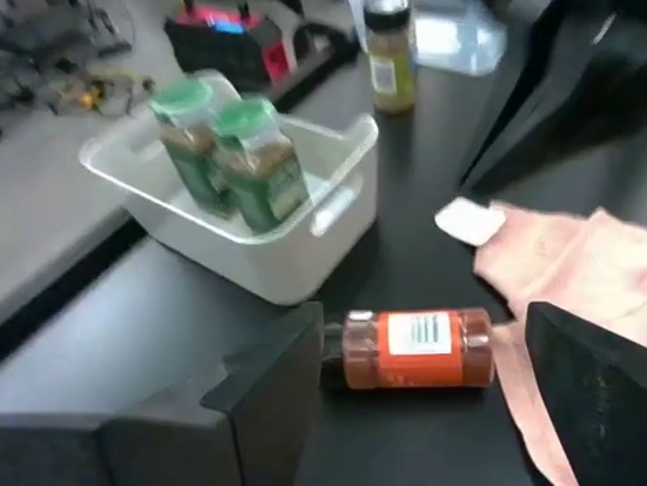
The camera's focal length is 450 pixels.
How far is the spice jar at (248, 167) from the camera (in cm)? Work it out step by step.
Real span ≈ 5.3 cm
Edges: (225, 180), (292, 146)
Span in pixels = √((292 − 225)² + (180 − 146)²) = 75 px
Depth = focal length × real span ÷ span in pixels = 450 × 5.3 ÷ 75 = 31.8 cm
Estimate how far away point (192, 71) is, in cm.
199.5
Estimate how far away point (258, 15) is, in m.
1.759
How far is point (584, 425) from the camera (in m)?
0.080
